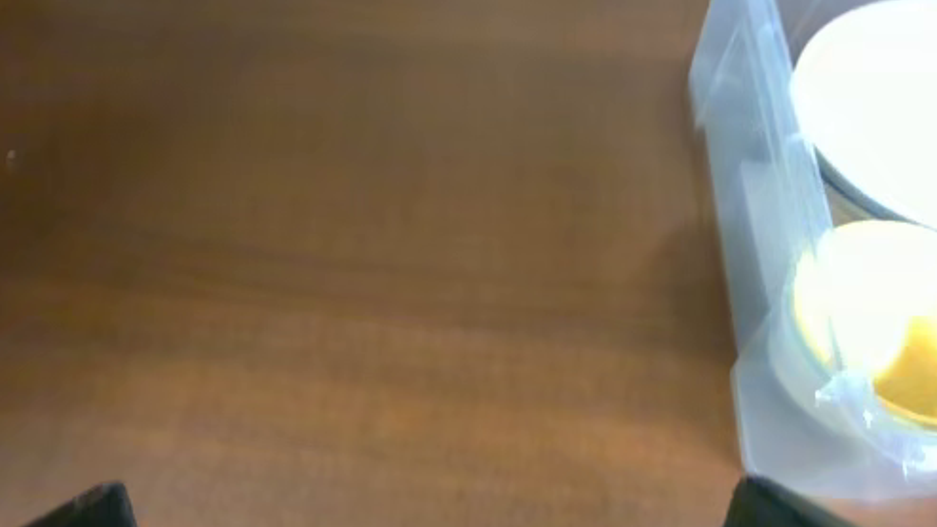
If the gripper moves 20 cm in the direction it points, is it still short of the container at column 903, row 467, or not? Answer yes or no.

no

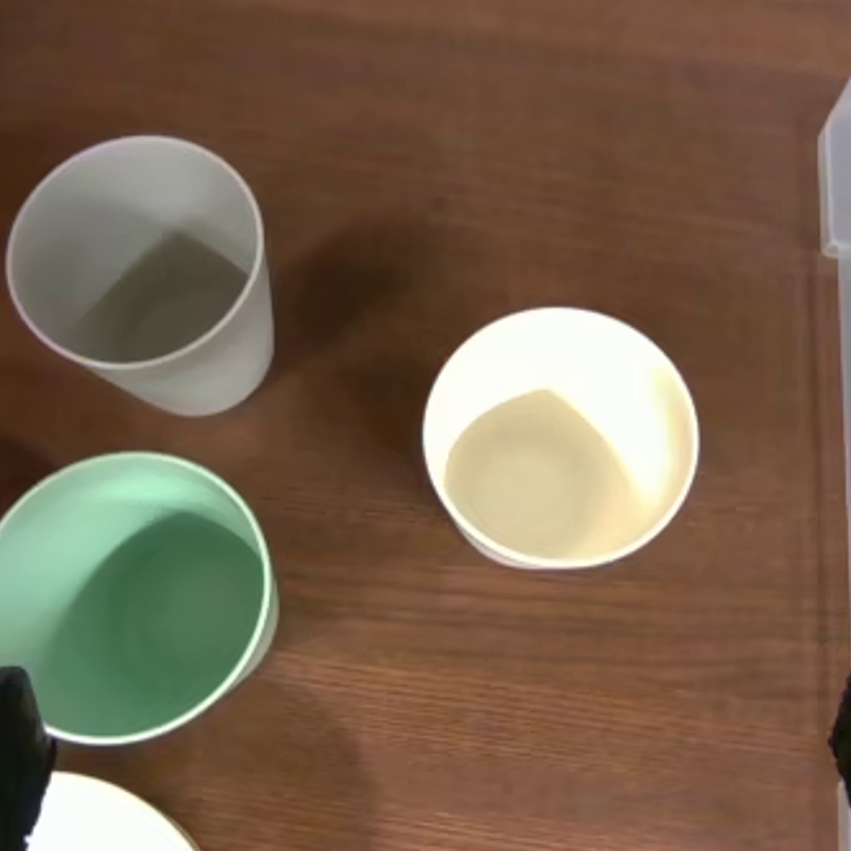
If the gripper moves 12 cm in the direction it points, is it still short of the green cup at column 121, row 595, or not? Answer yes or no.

yes

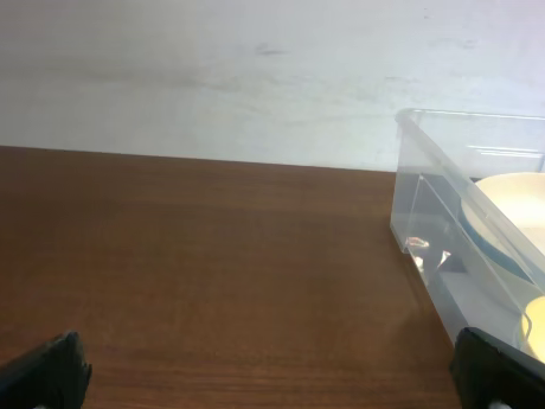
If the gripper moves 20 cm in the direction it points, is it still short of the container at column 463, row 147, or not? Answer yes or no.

yes

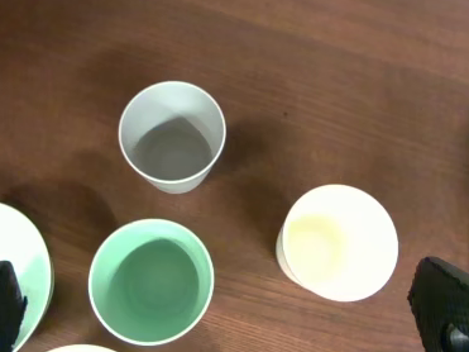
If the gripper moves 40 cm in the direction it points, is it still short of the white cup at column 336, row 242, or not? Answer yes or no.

no

